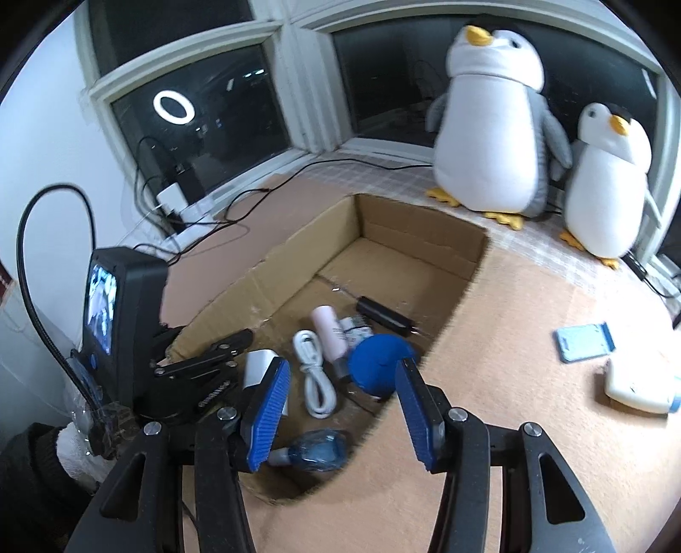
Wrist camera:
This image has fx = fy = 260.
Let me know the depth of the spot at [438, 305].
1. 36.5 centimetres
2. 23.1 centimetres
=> 2
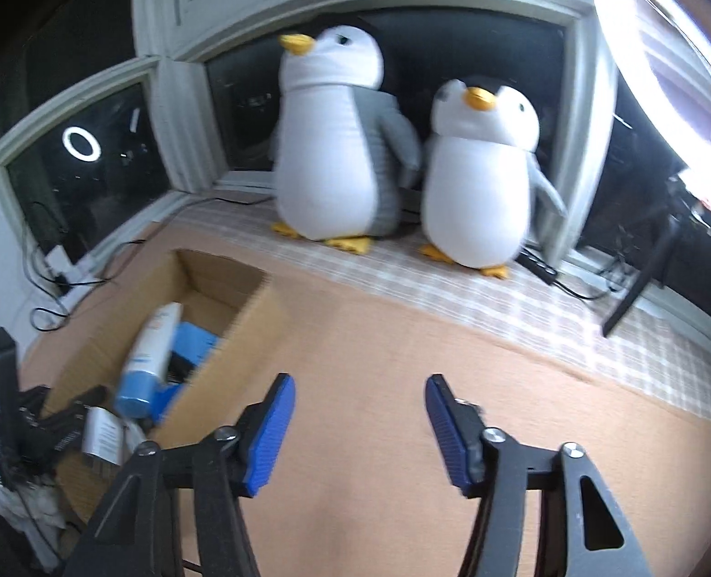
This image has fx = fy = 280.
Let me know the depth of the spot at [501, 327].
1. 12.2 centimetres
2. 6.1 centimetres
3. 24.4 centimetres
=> 3
